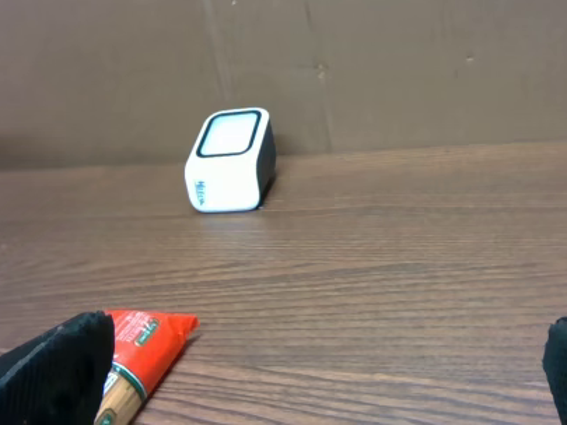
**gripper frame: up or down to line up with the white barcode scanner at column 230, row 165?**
down

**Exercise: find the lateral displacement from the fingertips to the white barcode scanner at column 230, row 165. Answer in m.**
left: 0.12 metres

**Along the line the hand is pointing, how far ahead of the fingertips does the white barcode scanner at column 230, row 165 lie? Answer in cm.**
about 40 centimetres

